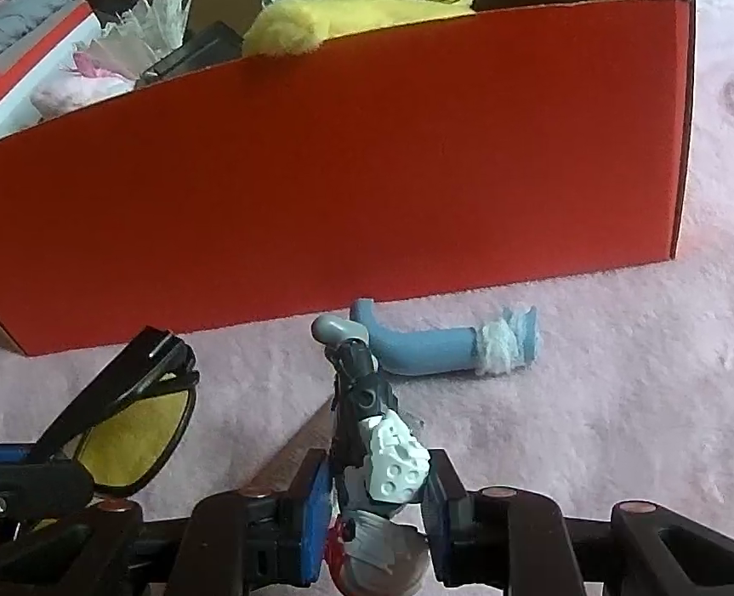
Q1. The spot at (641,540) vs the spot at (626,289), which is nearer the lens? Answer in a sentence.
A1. Out of the spot at (641,540) and the spot at (626,289), closest to the camera is the spot at (641,540).

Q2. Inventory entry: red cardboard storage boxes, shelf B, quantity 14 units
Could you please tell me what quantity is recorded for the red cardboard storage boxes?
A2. The recorded quantity is 14 units.

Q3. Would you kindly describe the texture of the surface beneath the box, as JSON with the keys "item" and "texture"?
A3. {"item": "pink cloth", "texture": "soft and fuzzy"}

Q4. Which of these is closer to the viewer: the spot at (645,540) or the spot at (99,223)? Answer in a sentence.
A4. Between the spot at (99,223) and the spot at (645,540), the nearer to the camera turns out to be the spot at (645,540).

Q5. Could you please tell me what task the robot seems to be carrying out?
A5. Gripping a small toy figure

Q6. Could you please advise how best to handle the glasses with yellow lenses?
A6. Hold by the frame, avoiding the lenses

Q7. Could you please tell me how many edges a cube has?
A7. Twelve edges

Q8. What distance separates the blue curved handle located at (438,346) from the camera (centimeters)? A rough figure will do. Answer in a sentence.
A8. The range from the camera to the blue curved handle located at (438,346) is 23 cm.

